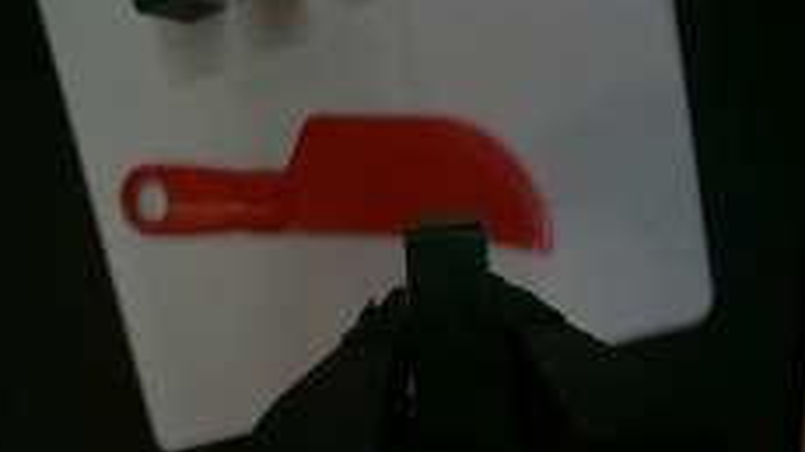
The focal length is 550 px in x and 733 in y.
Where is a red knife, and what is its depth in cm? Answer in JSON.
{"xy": [323, 180], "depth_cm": 24.1}
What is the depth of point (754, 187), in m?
0.214
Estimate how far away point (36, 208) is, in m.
0.266
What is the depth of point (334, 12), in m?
0.229
